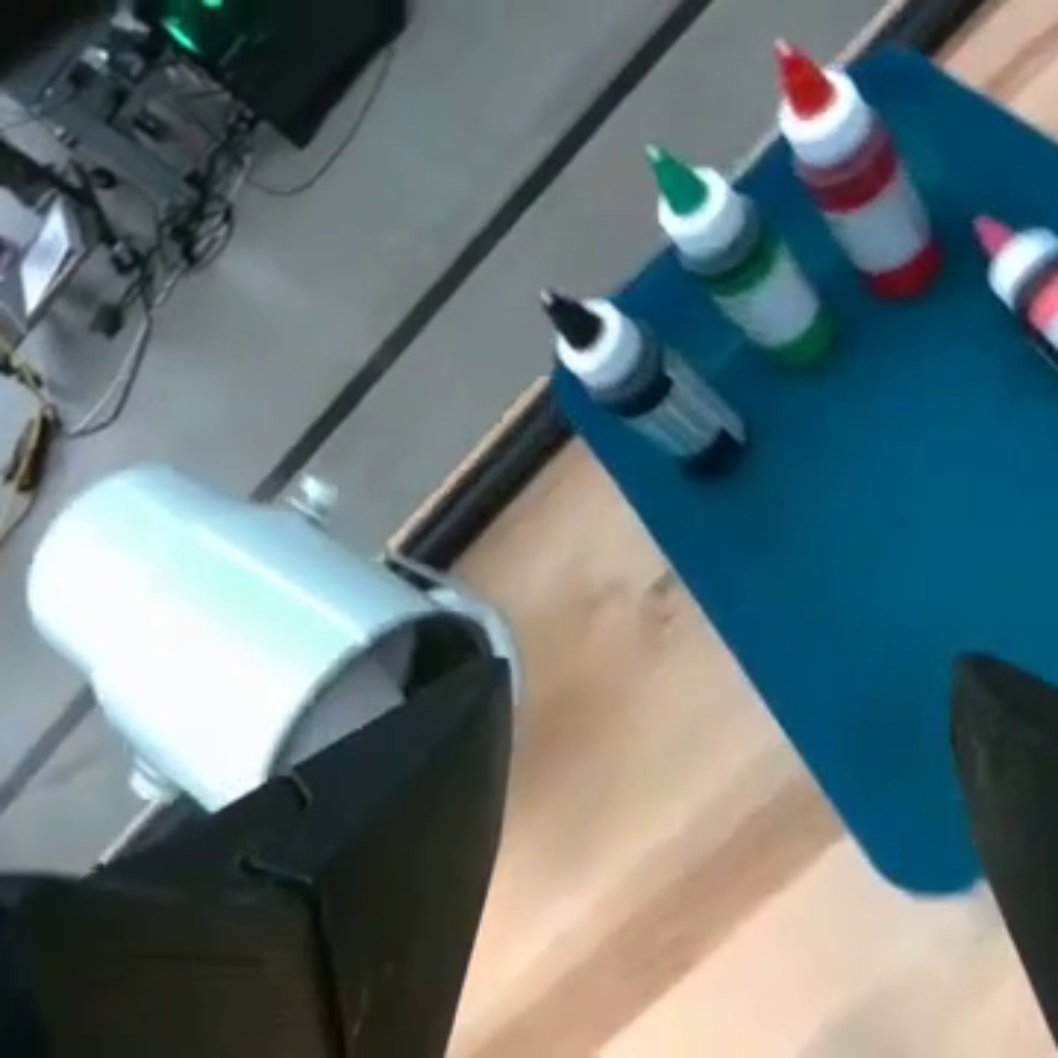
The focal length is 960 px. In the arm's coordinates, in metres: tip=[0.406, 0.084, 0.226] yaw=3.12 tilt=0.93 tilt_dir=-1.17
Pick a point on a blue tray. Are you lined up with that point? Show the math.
Blue tray: pixel (1030, 559)
Spot straight below the gripper: (1050, 901)
Error right in the image ≈ 0.014 m, after correcting for the viewing angle (in raw pixels, the point is left of the landing spot)
Error up in the image ≈ 0.110 m
Image right, in the arm's axes = (cos(yaw), sin(yaw)) = (cos(3.12), sin(3.12)) = (-1.000, 0.022)
Image up, in the arm's axes = (-sin(yaw), cos(yaw)) = (-0.022, -1.000)
Move = error right · image right + error up · image up = 0.014 · (-1.000, 0.022) + 0.110 · (-0.022, -1.000) = (-0.016, -0.110) m
New position = tip + move = (0.406, 0.084) + (-0.016, -0.110) = (0.390, -0.026) m
Length of the move = √((-0.016)² + (-0.110)²) = 0.111 m
Lined up (within 0.02 m)? 0.111 ≥ 0.02, so no
